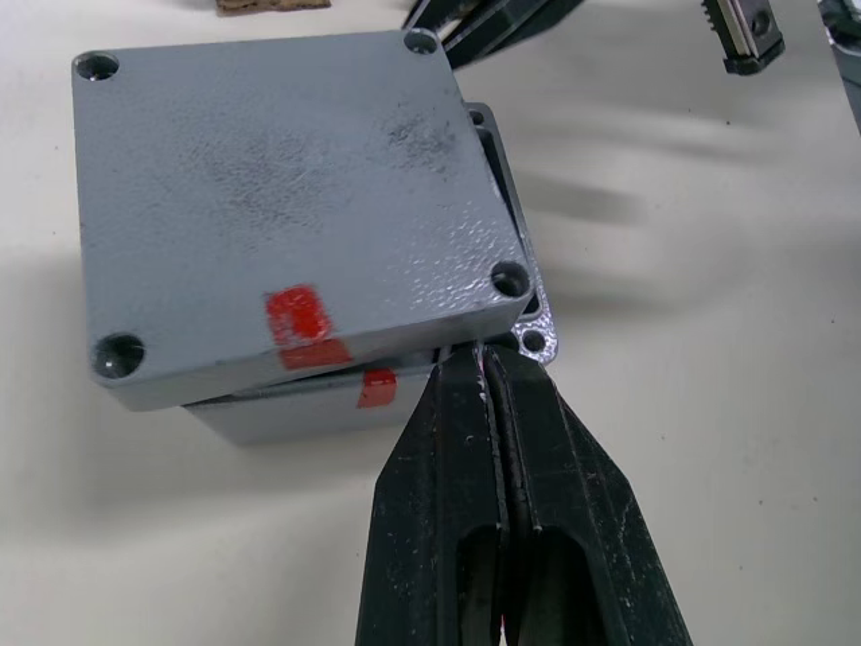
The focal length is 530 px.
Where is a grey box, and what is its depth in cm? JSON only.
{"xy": [306, 175], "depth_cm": 9.9}
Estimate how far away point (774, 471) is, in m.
0.160
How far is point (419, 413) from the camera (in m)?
0.078
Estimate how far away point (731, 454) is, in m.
0.160
